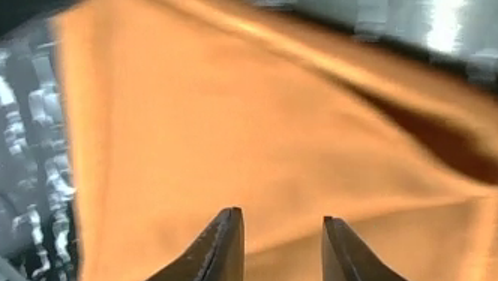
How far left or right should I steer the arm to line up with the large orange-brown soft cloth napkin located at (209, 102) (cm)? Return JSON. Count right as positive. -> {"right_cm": -3}
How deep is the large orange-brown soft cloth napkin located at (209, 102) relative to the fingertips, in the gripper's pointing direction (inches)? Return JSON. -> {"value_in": 4}
